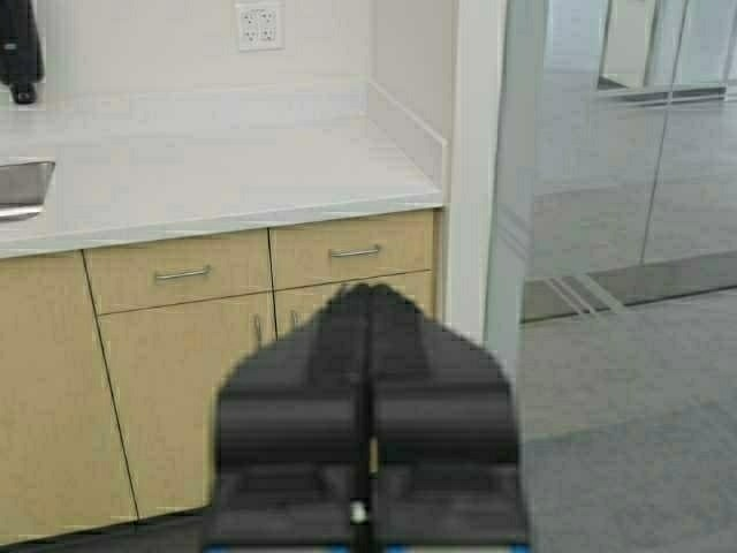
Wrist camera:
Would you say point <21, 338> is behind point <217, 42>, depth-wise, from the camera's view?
no

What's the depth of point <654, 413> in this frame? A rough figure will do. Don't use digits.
one hundred sixty-two centimetres

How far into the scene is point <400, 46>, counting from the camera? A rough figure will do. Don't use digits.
one hundred sixty-four centimetres

